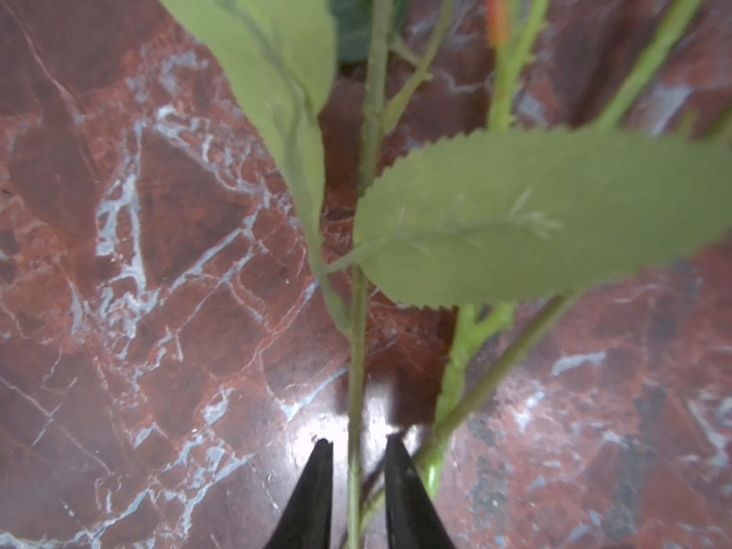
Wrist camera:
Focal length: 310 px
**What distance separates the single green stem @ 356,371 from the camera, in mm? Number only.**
100

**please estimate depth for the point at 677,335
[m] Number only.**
0.089

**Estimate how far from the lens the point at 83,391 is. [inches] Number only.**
4.6

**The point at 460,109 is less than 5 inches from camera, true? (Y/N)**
Y

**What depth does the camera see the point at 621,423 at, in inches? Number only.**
3.8

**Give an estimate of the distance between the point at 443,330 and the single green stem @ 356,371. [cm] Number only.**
3.0

